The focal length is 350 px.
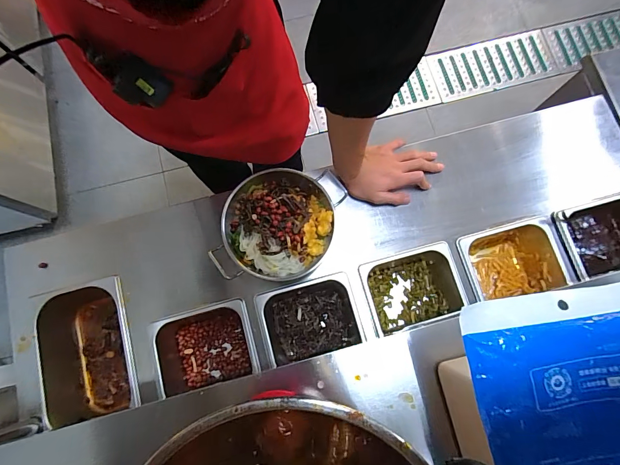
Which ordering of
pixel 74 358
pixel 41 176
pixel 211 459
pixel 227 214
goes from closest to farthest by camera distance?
pixel 211 459
pixel 227 214
pixel 74 358
pixel 41 176

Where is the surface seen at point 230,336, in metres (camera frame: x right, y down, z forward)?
(-0.155, 0.203, 0.673)

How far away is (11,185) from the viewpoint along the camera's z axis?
3.723 ft

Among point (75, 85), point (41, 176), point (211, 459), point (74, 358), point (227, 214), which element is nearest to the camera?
point (211, 459)

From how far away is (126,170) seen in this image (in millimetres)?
1460

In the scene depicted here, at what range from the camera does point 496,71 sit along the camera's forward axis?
157.9 centimetres

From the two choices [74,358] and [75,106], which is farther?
[75,106]

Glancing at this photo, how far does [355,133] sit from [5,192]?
3.922 feet

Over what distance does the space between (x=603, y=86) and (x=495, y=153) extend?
282 mm

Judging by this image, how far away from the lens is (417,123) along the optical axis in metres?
1.57

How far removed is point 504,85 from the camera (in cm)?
156.3

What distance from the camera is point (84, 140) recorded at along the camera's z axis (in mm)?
1447

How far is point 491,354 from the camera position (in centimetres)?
29.8

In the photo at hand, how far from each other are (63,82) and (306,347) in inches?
60.04

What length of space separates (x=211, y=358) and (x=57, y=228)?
3.479 ft

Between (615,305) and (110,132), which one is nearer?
(615,305)

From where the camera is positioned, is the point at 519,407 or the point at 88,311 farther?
the point at 88,311

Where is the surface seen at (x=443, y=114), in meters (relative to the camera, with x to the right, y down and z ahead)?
(0.598, -0.528, 1.553)

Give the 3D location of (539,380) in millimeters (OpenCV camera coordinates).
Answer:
(194, 125, 293)

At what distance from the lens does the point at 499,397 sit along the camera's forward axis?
0.29m

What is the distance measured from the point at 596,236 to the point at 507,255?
0.548 ft

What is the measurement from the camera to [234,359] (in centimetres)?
66.3

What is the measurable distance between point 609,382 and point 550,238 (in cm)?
41.3
